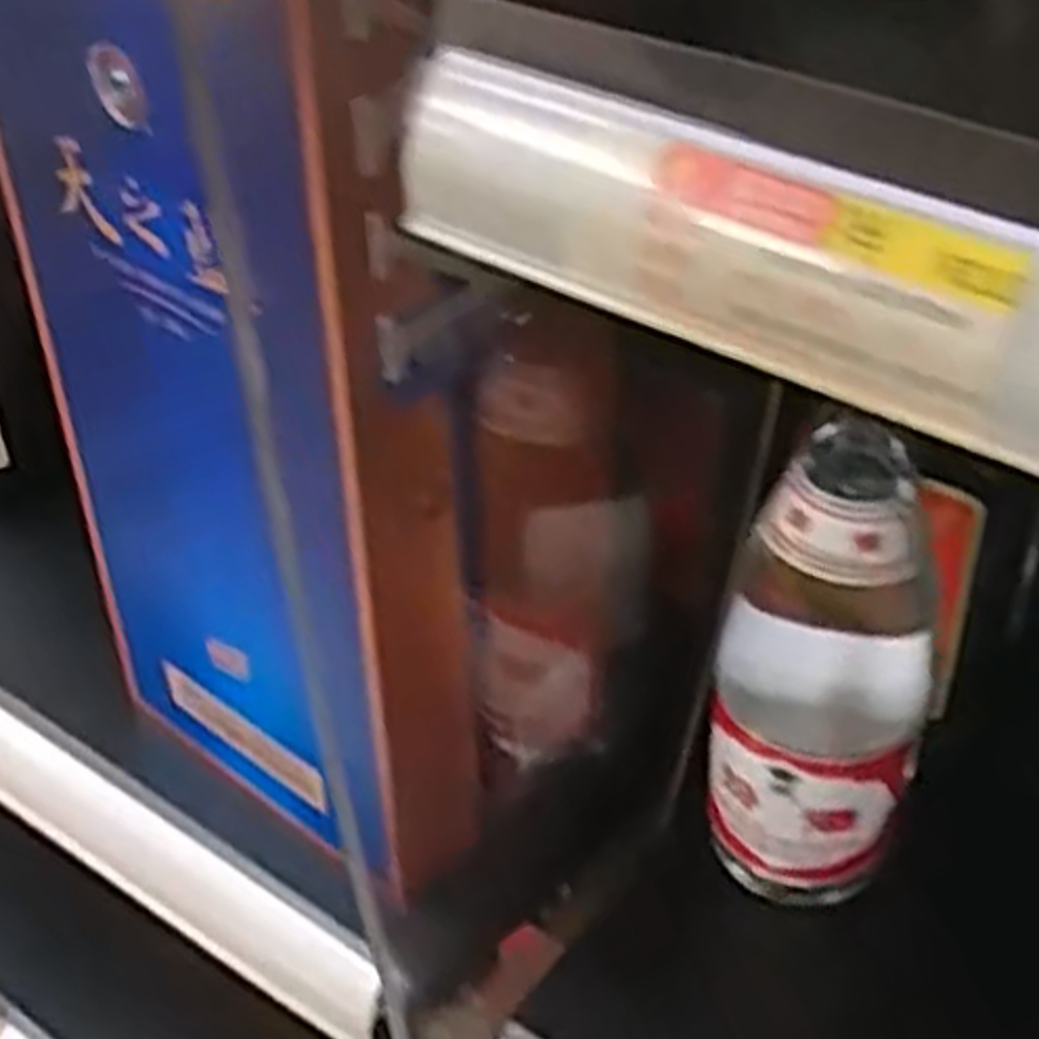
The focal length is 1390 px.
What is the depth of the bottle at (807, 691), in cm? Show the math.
Edges: (847, 416), (800, 904)
True size ≈ 16.0 cm
Apparent size = √((847 - 800)² + (904 - 416)²) = 490 px
Depth = focal length · true size / apparent size = 1390 · 16.0 / 490 = 45.4 cm
